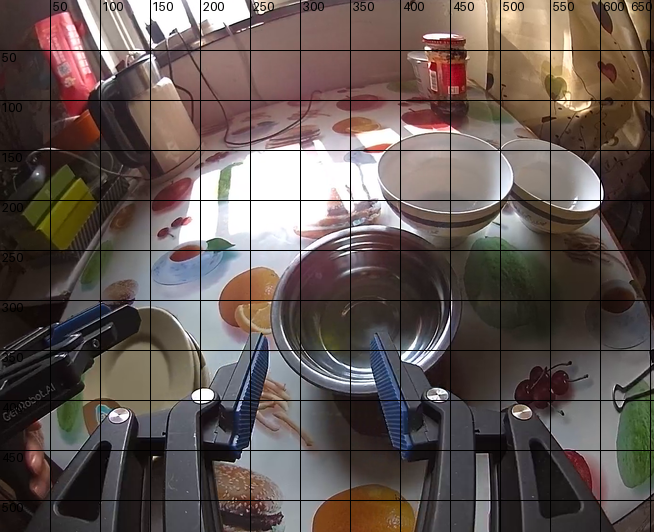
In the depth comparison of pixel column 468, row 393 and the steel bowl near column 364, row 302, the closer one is pixel column 468, row 393.
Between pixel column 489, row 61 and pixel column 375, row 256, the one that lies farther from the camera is pixel column 489, row 61.
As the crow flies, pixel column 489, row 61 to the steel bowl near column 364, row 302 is 0.57 m.
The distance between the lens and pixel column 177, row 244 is 0.34 m.
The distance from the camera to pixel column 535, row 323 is 0.18 m.
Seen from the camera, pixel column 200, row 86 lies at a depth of 0.56 m.
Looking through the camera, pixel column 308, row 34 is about 0.48 m away.
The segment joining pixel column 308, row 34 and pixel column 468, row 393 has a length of 0.67 m.
